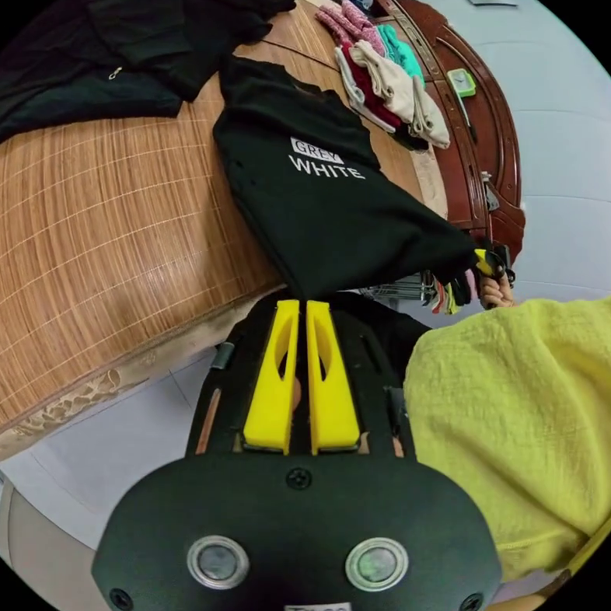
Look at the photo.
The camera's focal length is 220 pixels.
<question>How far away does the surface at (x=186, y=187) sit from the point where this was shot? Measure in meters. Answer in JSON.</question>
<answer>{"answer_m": 0.264}</answer>
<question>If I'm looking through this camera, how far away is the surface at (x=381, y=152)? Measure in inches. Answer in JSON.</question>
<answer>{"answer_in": 24.0}</answer>
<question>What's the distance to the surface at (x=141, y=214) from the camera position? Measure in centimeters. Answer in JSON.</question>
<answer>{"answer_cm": 22.9}</answer>
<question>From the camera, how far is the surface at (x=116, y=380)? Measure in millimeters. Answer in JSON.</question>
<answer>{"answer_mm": 225}</answer>
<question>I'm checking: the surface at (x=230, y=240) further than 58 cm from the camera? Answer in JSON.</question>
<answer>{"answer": false}</answer>
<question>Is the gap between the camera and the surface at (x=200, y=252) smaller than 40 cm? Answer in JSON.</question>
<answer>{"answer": true}</answer>
